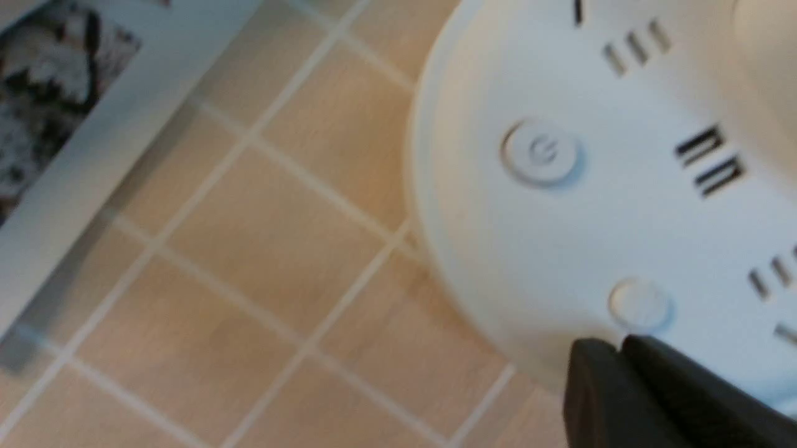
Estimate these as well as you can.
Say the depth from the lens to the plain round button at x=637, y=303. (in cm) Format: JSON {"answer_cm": 12.7}
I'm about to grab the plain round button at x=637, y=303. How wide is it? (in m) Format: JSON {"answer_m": 0.014}
